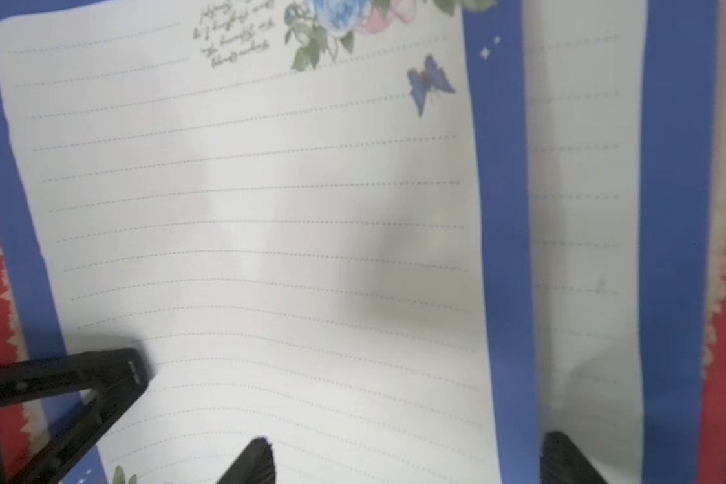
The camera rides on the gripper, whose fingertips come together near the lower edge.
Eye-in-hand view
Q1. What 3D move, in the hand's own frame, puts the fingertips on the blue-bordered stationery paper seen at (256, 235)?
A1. 0.042 m left; 0.027 m up; 0.045 m forward

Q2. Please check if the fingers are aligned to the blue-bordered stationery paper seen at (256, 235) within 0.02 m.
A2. no

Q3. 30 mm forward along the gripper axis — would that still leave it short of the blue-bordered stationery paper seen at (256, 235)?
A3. yes

